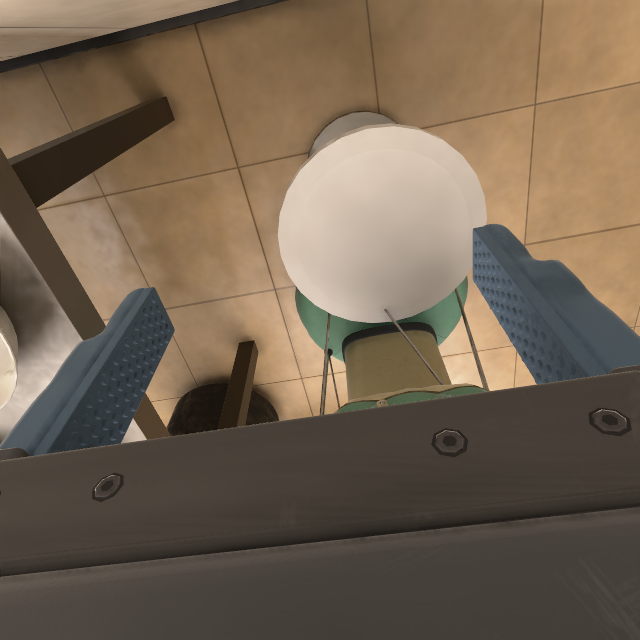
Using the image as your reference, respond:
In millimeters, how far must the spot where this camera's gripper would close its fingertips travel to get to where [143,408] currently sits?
662

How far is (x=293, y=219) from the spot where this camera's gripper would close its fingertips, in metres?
0.69

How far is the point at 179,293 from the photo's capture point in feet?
4.87

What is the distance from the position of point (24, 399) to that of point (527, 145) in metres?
1.34

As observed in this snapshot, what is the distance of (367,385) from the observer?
1112 mm

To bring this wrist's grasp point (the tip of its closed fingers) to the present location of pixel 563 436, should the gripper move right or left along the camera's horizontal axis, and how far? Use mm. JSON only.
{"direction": "right", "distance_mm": 34}

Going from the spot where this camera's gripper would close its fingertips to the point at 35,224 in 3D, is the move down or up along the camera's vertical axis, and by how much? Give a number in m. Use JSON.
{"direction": "up", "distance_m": 0.109}

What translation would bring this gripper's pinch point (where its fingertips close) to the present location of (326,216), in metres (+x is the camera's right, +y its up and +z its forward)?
(0.015, 0.184, 0.664)

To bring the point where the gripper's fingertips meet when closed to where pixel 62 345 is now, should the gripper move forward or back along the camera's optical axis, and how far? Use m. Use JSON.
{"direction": "forward", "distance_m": 0.452}

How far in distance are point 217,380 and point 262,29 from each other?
1.20 metres

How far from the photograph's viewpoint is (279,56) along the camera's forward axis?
1.09 meters

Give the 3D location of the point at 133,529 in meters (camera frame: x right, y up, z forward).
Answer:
(-0.025, -0.028, 0.057)

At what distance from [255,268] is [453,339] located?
77.7cm

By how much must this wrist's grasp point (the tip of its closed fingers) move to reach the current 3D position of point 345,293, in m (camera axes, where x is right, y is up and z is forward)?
(0.057, 0.043, 0.760)

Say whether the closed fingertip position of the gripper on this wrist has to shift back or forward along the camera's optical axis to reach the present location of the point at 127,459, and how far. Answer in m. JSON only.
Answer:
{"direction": "back", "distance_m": 0.084}

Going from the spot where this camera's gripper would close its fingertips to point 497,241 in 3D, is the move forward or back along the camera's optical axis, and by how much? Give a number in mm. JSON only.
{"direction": "back", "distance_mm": 24}

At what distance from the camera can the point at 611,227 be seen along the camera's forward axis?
1.35 m

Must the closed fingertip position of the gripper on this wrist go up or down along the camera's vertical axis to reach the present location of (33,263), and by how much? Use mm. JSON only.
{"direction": "up", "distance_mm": 57}

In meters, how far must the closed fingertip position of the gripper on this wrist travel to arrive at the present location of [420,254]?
0.75

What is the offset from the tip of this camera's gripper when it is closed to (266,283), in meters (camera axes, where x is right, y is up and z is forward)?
(-0.181, 0.112, 1.311)
